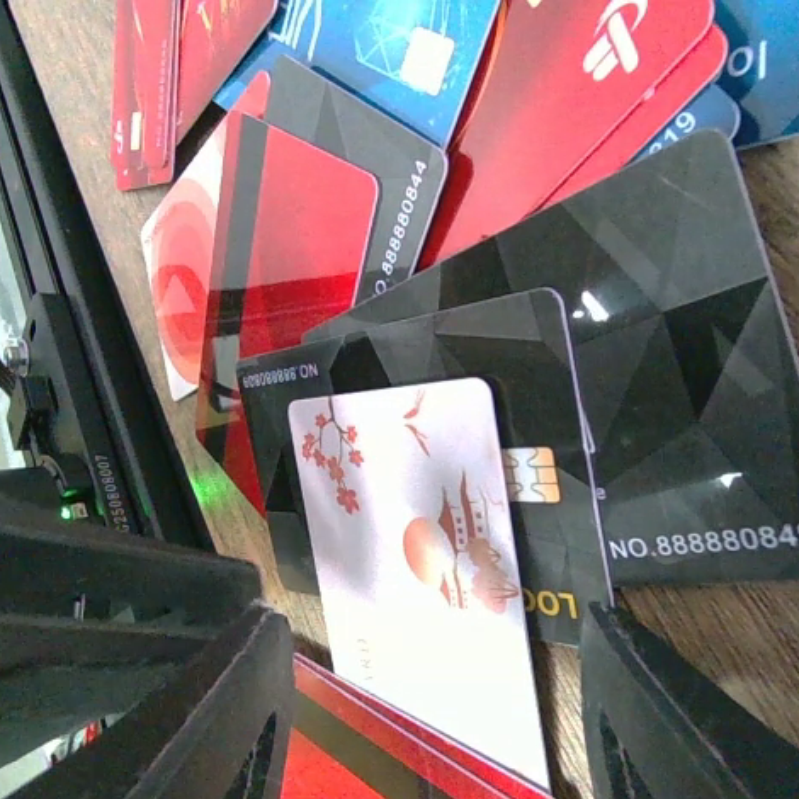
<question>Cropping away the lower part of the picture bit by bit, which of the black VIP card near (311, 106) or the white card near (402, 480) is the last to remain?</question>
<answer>the black VIP card</answer>
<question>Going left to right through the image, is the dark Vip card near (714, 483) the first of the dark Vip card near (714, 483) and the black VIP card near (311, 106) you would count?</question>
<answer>no</answer>
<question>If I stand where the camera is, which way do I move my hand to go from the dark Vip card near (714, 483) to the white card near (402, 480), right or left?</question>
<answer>left</answer>
